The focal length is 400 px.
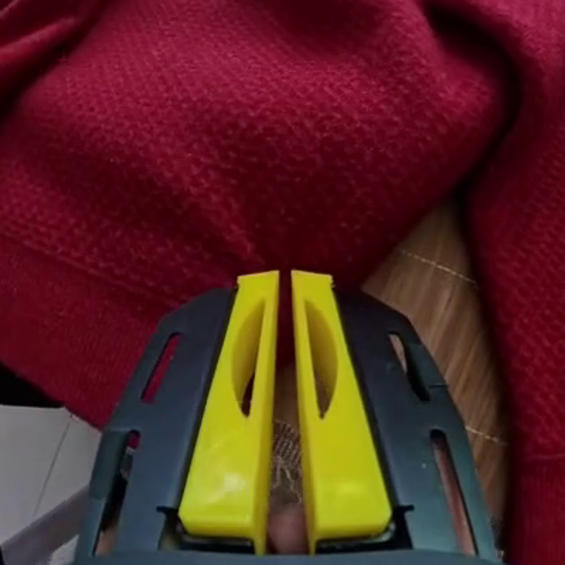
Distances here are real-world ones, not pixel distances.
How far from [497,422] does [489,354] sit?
0.038 m

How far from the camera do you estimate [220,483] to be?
2.58 inches

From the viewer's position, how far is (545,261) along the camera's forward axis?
7.74 inches

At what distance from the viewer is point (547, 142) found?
215 millimetres

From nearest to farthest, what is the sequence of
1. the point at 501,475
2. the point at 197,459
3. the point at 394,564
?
the point at 394,564 → the point at 197,459 → the point at 501,475

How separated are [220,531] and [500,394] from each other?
0.613ft

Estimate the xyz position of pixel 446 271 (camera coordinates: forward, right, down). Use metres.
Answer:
(0.213, 0.093, -0.007)

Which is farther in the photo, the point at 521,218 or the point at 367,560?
the point at 521,218

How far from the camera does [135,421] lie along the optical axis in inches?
2.99

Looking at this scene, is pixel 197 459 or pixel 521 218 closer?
pixel 197 459

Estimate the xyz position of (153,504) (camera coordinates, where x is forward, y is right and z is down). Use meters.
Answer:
(0.061, -0.023, 0.039)

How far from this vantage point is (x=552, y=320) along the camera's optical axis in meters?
0.187

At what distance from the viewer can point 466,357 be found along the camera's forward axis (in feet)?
0.655

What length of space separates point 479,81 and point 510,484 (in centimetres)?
22.2

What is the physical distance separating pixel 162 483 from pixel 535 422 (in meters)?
0.186

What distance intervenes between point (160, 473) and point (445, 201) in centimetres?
21.5

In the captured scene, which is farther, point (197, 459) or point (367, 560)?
point (197, 459)

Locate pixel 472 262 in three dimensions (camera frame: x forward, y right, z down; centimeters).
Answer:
(21.2, 10.9, -1.2)

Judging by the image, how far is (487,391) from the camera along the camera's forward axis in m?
0.194

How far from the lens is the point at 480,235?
206 millimetres

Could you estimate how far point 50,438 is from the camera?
860mm

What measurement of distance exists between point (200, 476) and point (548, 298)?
207 mm

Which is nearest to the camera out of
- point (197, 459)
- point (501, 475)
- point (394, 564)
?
point (394, 564)
